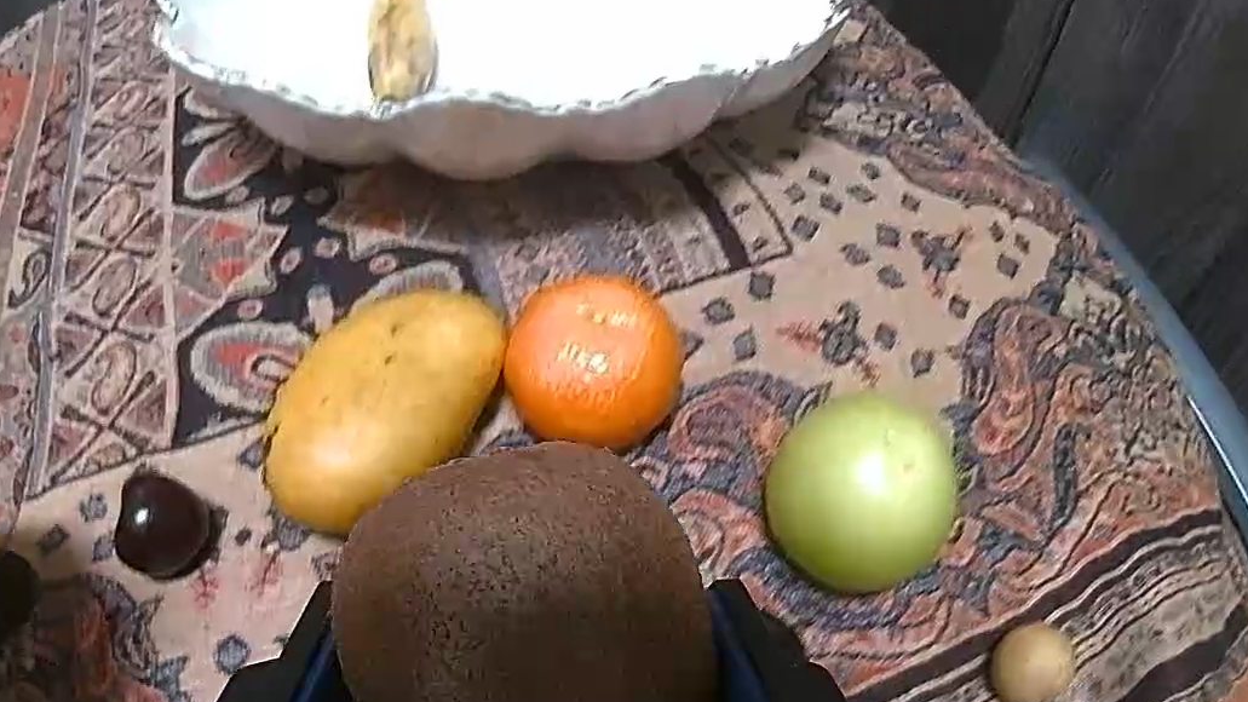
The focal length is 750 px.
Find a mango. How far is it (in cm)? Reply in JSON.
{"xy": [381, 404], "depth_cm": 17.3}
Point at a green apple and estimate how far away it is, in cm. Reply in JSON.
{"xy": [863, 493], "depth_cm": 15.1}
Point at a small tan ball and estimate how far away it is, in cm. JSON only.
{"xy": [1029, 665], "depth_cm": 14.5}
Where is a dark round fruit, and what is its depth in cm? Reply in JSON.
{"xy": [164, 525], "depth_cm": 17.4}
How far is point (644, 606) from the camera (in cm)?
8.9
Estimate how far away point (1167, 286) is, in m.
0.27
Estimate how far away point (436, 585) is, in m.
0.09
